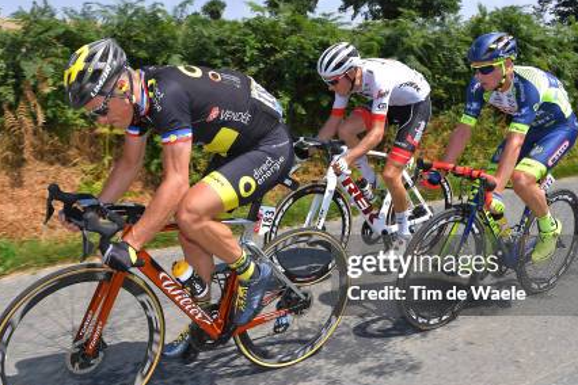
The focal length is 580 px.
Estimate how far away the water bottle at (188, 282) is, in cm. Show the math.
Opposite edges: (173, 262), (208, 298)
Real size ≈ 29.2 cm
Size in the image = √((208 - 173)² + (298 - 262)²) = 50 px
Depth = focal length · real size / size in the image = 580 · 29.2 / 50 = 338.7 cm
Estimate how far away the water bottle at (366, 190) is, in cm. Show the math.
Opposite edges: (361, 177), (370, 201)
Real size ≈ 24.7 cm
Size in the image = √((370 - 361)² + (201 - 177)²) = 26 px
Depth = focal length · real size / size in the image = 580 · 24.7 / 26 = 551.0 cm
